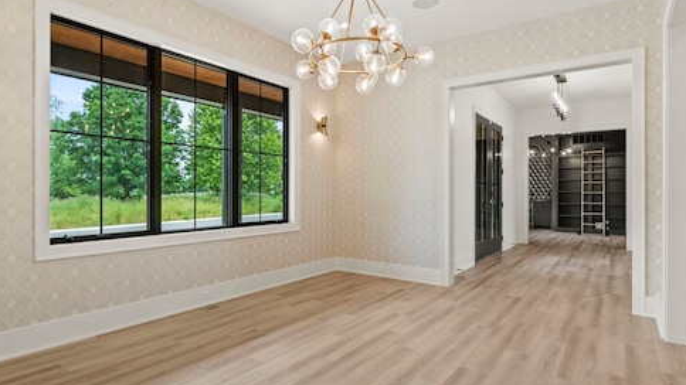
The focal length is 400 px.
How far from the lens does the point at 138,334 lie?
3151 millimetres

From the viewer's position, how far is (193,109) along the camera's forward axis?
4132mm

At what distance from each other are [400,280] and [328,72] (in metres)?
3.15

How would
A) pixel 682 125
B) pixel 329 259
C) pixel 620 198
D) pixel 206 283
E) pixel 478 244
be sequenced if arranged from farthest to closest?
pixel 620 198
pixel 478 244
pixel 329 259
pixel 206 283
pixel 682 125

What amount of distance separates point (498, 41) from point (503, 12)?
1.45 feet

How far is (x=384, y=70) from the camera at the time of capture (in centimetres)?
301

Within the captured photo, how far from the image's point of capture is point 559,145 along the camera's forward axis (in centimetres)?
1232

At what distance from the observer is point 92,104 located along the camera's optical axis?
332 centimetres

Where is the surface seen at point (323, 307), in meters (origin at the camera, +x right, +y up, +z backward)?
(-0.19, -1.15, -3.95)

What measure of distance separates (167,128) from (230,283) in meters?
1.73

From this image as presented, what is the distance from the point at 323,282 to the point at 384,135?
7.04 ft

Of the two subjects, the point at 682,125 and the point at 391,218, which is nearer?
the point at 682,125

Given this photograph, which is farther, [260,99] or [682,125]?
[260,99]

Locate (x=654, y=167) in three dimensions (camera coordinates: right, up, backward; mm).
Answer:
(2792, 218, -3688)

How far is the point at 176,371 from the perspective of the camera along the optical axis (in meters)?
2.51

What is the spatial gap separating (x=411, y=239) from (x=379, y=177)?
3.18 ft

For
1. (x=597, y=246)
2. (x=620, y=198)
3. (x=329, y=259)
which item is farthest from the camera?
(x=620, y=198)

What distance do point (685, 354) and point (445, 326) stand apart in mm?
1620

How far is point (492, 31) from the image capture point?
4.70 m

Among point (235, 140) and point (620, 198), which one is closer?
point (235, 140)

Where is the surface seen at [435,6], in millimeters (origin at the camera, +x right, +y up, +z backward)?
(932, 1877, -4140)

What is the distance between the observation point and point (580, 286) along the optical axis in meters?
4.91

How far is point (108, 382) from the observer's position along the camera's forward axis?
2336 mm
